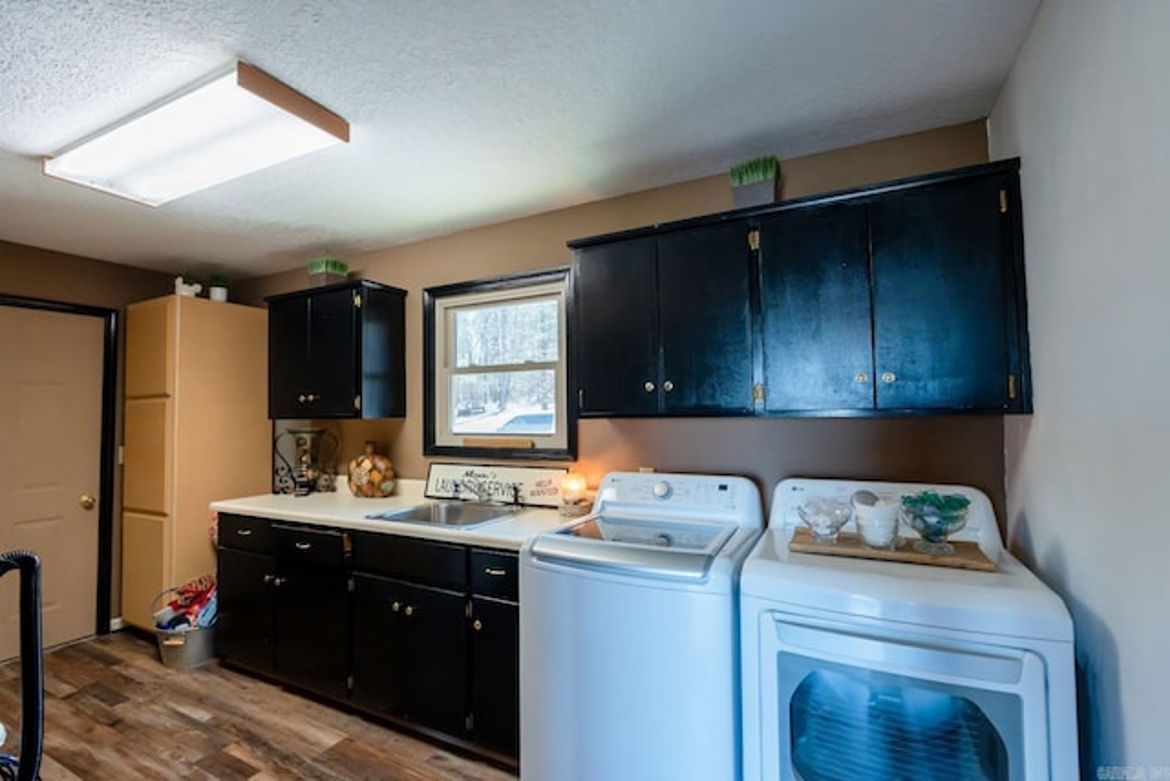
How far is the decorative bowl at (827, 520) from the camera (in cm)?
163.8
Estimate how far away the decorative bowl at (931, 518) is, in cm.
155.8
